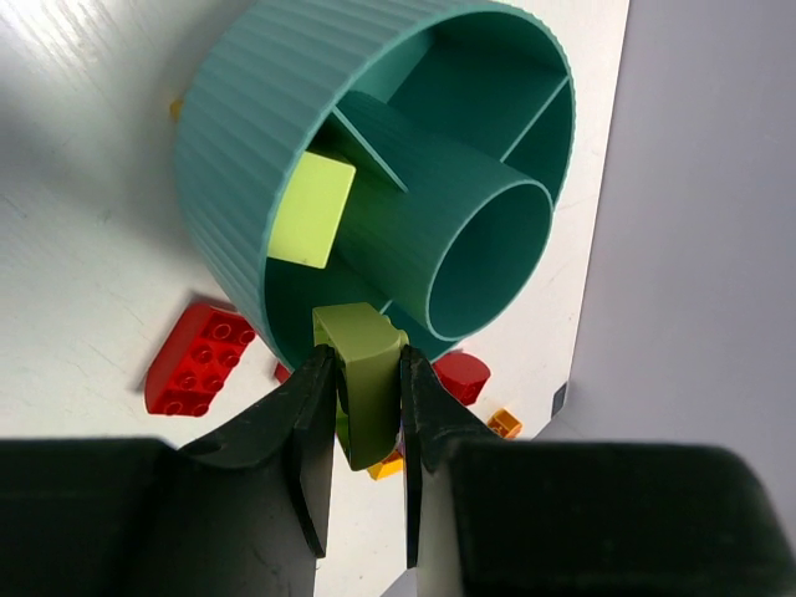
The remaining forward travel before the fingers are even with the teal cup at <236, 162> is 0.03 m.
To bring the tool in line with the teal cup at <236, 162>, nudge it left.
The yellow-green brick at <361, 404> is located 0.02 m from the end effector's fingertips.
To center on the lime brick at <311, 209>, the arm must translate left.
